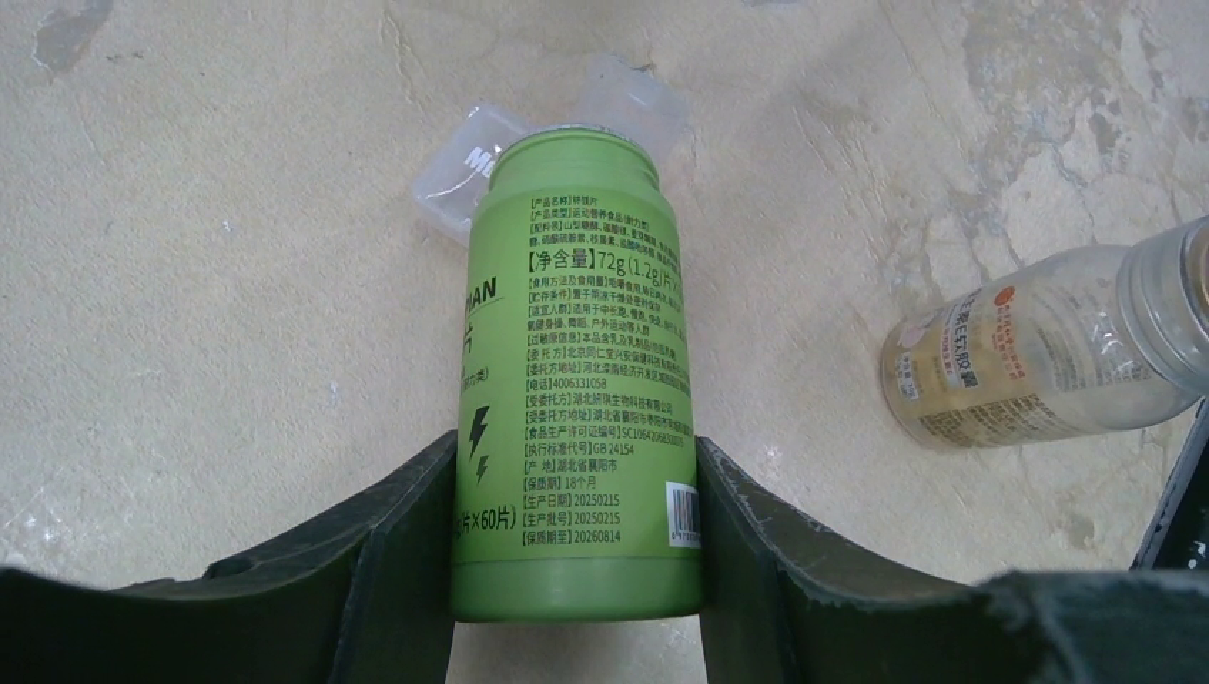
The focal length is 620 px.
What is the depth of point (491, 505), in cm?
10.7
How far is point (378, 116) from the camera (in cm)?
19.8
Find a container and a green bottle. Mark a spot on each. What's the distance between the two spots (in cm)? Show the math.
Container: at (1060, 355), depth ≈ 15.4 cm
Green bottle: at (576, 520), depth ≈ 10.2 cm
Offset in the image plane ≈ 12.2 cm
Depth offset = 15.4 − 10.2 = 5.2 cm
Total distance = √(offset in the image plane² + depth offset²) = √(12.2² + 5.2²) = 13.3 cm
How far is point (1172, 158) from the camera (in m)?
0.29
